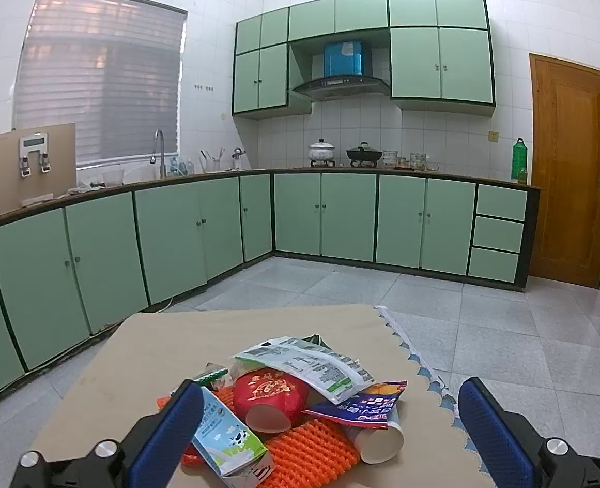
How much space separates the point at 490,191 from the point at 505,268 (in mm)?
556

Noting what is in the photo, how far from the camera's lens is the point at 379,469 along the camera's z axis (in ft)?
0.812

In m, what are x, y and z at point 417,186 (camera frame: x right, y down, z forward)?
(0.815, -0.424, 2.113)

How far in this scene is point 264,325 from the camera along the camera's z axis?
573mm

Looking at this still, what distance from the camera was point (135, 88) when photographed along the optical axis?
6.397 feet

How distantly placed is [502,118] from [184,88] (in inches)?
103.58

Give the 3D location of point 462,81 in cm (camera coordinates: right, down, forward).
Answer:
(111.1, -122.2, 185.5)

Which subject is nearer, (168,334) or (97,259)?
(168,334)

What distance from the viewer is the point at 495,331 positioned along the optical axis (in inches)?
54.45

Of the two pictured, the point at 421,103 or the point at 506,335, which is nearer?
the point at 506,335

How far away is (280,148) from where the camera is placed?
10.357 feet

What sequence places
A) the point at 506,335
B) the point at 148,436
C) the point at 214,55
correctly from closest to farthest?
1. the point at 148,436
2. the point at 506,335
3. the point at 214,55

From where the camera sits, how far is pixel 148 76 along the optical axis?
2.017 metres

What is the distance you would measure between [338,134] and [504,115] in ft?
4.949

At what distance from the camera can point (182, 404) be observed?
0.287 ft

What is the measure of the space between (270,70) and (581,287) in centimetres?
332.5

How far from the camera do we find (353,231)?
2.437 m

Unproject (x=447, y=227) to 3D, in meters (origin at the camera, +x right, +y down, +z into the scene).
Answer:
(1.029, -0.136, 2.058)

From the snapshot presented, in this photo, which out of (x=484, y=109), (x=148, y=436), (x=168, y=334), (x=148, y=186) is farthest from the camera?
(x=484, y=109)

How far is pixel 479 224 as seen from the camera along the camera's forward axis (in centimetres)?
193.5

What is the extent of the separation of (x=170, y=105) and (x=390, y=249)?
2.103 metres

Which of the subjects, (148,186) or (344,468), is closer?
(344,468)

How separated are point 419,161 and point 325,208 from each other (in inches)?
32.29
